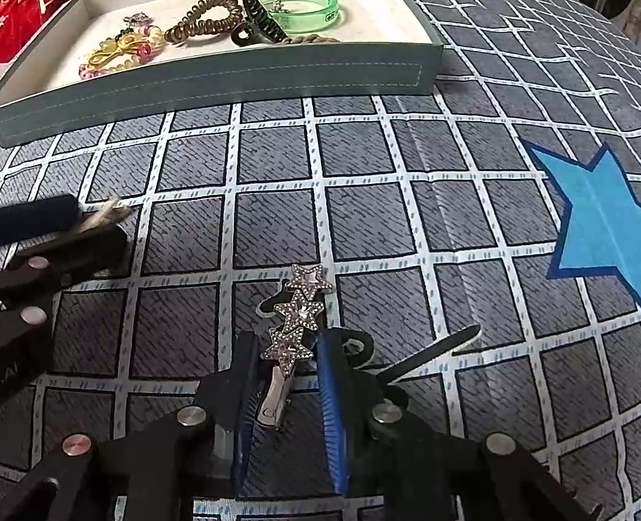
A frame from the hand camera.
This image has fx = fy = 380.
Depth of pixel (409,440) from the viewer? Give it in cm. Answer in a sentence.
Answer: It's 6.9cm away.
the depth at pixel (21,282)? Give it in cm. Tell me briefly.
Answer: 8.6cm or so.
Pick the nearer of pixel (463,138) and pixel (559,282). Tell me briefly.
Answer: Pixel (559,282), I think.
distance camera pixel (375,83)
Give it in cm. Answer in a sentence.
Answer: The camera is 19.2cm from pixel (375,83).
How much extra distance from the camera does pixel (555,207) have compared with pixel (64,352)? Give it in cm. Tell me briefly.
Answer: by 4.2cm
